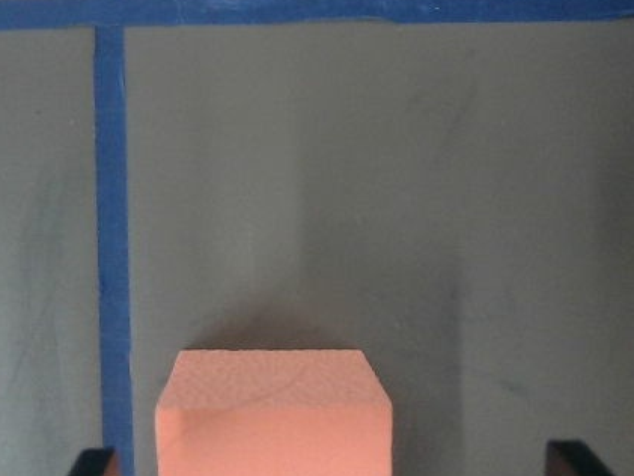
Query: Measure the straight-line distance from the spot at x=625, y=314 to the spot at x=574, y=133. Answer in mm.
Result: 62mm
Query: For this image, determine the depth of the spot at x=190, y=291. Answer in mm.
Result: 226mm
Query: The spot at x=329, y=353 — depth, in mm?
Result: 227mm
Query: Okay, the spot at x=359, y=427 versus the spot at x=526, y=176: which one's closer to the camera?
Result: The spot at x=359, y=427
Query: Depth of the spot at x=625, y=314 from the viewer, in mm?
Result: 238mm
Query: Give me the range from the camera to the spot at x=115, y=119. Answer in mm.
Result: 219mm
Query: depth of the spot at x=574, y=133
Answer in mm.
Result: 231mm
